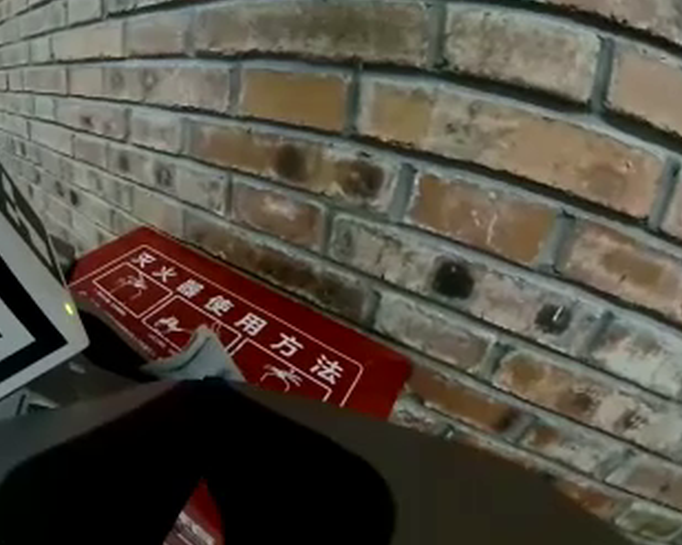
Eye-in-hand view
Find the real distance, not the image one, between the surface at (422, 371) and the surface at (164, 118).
About 40.3cm.

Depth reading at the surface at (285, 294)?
Approximately 37.4cm.

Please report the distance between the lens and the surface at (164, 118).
The depth is 33.2cm.

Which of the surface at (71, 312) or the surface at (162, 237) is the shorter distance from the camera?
The closer one is the surface at (71, 312).

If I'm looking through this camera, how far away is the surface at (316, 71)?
That's 25.8cm.

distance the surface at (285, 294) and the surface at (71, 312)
Somewhere around 28.1cm.

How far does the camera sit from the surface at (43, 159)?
Roughly 49.2cm.

